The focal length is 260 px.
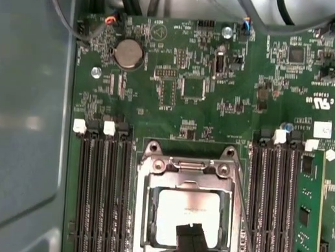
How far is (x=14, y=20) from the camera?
0.128m

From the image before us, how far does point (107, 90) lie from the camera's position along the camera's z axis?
0.192 metres

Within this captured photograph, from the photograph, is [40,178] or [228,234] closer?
[40,178]

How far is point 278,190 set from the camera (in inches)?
7.09

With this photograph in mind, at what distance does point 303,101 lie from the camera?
18.5cm

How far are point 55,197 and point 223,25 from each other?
0.563 ft

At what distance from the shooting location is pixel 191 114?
188mm

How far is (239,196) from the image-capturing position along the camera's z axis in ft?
0.600

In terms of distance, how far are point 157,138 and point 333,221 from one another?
14.2cm

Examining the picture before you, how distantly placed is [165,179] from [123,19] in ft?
0.381

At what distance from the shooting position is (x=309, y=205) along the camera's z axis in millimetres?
162

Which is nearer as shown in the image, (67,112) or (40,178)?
(40,178)

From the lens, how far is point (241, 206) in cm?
18.2

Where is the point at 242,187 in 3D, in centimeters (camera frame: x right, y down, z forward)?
(5.4, 4.5, 18.3)

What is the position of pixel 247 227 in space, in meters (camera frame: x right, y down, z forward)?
(0.058, 0.073, 0.182)

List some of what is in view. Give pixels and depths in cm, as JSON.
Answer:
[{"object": "cpu", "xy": [175, 207], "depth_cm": 17.8}, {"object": "green memory stick", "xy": [306, 218], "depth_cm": 16.3}]

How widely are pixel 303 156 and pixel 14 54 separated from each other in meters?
0.184

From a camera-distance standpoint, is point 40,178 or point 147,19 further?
point 147,19
